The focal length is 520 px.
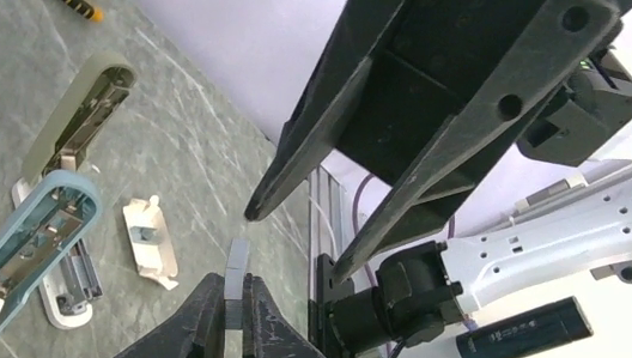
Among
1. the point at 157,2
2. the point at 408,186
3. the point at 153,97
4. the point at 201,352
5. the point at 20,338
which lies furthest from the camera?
the point at 157,2

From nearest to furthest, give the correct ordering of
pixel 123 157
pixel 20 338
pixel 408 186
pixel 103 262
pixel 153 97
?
pixel 408 186, pixel 20 338, pixel 103 262, pixel 123 157, pixel 153 97

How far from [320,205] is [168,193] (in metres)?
0.302

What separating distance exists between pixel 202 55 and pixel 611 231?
0.488 m

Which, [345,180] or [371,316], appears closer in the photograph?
[371,316]

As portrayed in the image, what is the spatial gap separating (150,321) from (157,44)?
341 millimetres

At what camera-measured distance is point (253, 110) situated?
2.385 ft

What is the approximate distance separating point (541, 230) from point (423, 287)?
118 millimetres

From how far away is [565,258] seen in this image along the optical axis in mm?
484

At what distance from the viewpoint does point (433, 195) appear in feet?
0.666

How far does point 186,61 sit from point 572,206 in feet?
1.439

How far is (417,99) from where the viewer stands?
0.706 feet

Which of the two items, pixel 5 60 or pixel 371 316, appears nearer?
pixel 5 60

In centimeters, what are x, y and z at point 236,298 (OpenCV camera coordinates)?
(-2.0, 3.0, 12.8)

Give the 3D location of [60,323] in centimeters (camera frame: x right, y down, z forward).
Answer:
(-15.7, 8.9, 29.5)

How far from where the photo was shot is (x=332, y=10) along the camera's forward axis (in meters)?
0.653

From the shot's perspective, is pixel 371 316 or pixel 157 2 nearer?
pixel 371 316

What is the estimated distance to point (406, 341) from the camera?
51.9cm

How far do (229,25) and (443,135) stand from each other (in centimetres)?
53.4

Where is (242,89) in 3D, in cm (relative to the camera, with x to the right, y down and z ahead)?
(-10.2, -12.1, 70.7)

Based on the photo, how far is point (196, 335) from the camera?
0.300 feet

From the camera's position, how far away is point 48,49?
0.423 meters

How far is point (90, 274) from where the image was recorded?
30.9 centimetres
